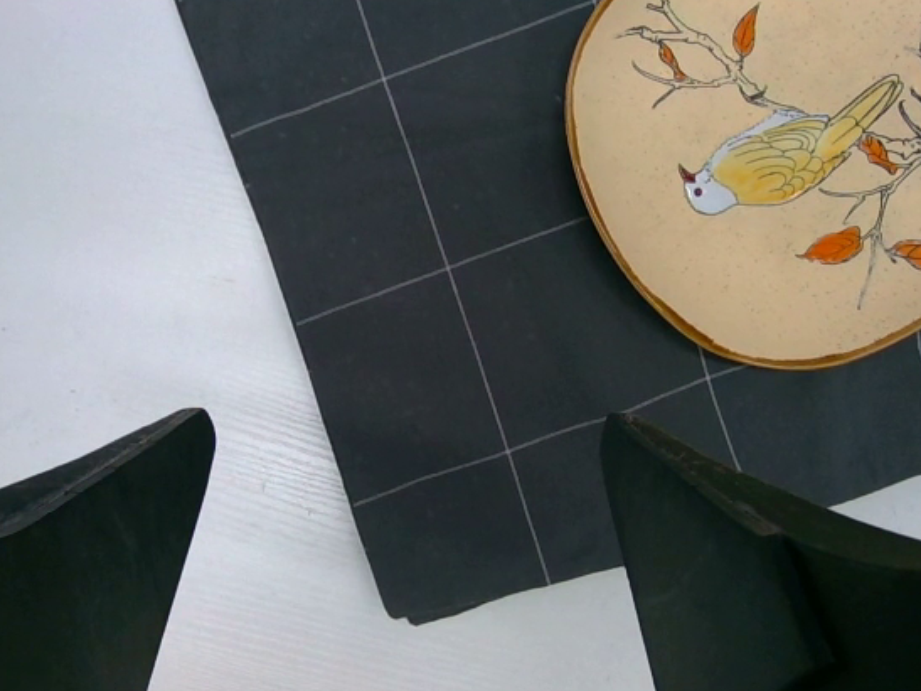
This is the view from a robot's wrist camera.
In camera coordinates, the bird plate at 775,171 has a depth of 11.2 in.
The left/right gap between the gripper fingers and the grey placemat at 457,187 measures 0.7 in right.
The fingertips would come level with the grey placemat at 457,187 after a forward move of 6.3 in.
For the fingers to line up with the bird plate at 775,171, the hand should shift 6.1 in right.
